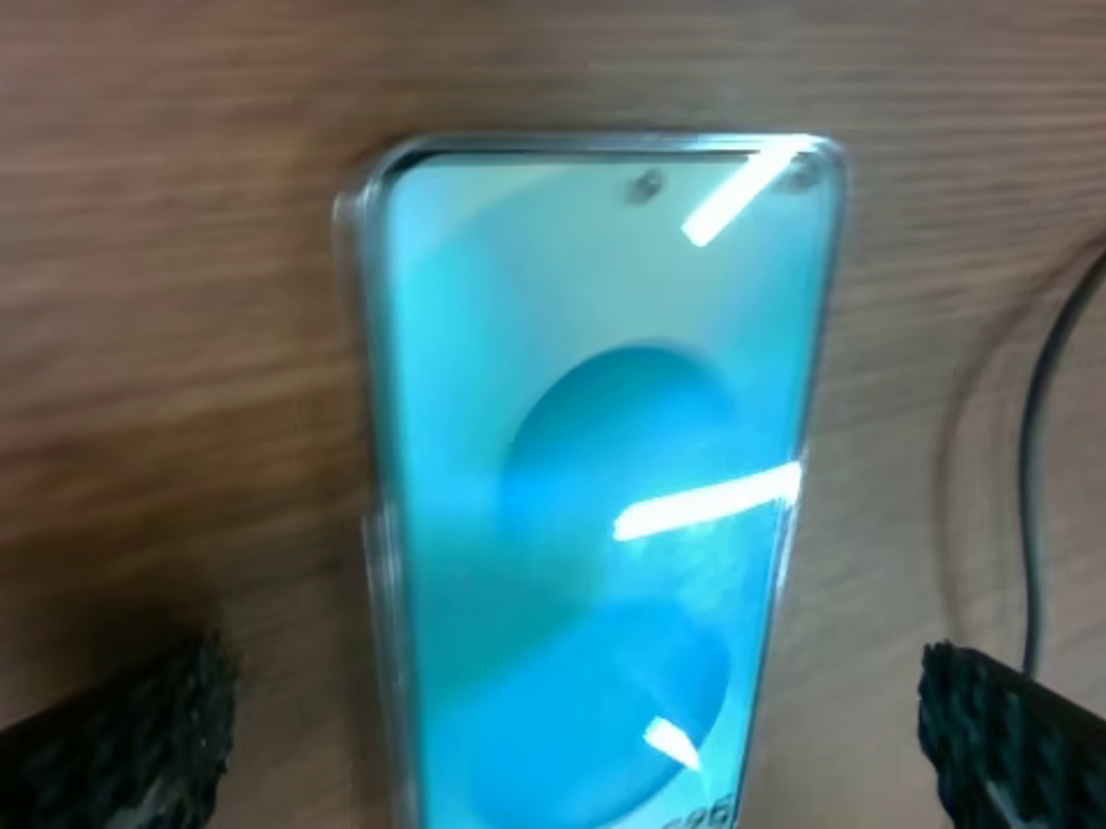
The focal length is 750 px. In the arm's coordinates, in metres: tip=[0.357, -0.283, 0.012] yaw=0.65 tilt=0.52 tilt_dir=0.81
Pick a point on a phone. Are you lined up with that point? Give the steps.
Phone: at (600, 265)
Where the gripper would land: (513, 595)
Offset right in the image ~ 0.013 m
Offset up in the image ~ 0.048 m
Image right, in the arm's axes = (cos(yaw), sin(yaw)) = (cos(0.65), sin(0.65)) = (0.796, 0.605)
Image up, in the arm's axes = (-sin(yaw), cos(yaw)) = (-0.605, 0.796)
Move = offset right * image right + offset up * image up = 0.013 * (0.796, 0.605) + 0.048 * (-0.605, 0.796) = (-0.019, 0.046) m
New position = tip + move = (0.357, -0.283) + (-0.019, 0.046) = (0.338, -0.237) m
Length of the move = sqrt((-0.019)**2 + 0.046**2) = 0.050 m
Lined up (within 0.02 m)? 0.050 >= 0.02, so no
